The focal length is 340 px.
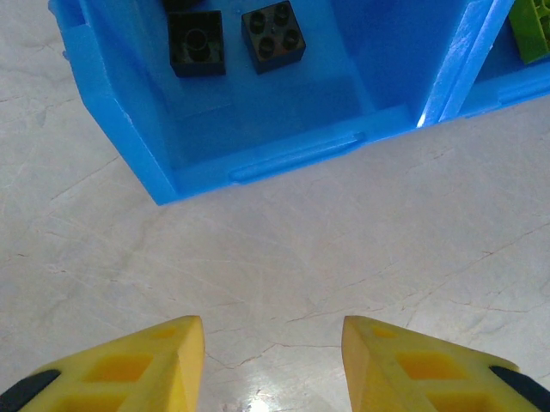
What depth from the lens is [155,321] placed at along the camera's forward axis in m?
0.221

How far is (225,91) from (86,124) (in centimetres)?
9.3

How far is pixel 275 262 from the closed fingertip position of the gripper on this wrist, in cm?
13.5

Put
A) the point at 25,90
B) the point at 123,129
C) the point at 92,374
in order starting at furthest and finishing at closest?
the point at 25,90
the point at 123,129
the point at 92,374

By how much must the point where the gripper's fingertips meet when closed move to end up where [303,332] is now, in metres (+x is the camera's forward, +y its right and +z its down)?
(0.137, 0.022, 0.050)

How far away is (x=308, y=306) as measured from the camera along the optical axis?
23.0 centimetres

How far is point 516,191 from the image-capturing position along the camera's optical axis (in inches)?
9.58

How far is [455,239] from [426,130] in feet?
0.266

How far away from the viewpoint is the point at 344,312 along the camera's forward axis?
232mm

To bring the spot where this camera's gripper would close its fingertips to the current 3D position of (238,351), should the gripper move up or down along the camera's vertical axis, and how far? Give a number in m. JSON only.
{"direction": "down", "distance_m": 0.062}

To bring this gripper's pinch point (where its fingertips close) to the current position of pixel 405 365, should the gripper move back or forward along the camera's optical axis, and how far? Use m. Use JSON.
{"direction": "back", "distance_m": 0.023}

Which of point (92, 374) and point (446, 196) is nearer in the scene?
point (92, 374)

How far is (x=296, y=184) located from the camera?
229 millimetres

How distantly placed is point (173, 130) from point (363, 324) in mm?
175

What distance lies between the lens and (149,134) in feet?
0.485

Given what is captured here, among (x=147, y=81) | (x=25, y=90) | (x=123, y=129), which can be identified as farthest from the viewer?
(x=25, y=90)

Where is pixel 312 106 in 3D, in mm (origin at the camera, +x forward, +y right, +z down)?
(227, 29, -68)

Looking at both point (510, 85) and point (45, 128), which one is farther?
point (45, 128)

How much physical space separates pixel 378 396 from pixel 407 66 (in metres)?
0.156

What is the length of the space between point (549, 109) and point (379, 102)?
14.2 centimetres

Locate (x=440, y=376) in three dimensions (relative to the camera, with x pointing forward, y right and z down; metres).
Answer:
(0.069, 0.035, 0.035)

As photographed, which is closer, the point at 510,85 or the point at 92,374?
the point at 92,374

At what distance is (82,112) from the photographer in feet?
0.712

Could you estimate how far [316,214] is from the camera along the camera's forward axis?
231 millimetres

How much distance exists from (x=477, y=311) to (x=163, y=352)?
24.6 centimetres

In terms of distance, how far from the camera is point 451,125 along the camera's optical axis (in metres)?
0.239

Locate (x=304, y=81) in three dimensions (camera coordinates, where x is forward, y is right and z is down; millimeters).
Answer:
(228, 23, -85)
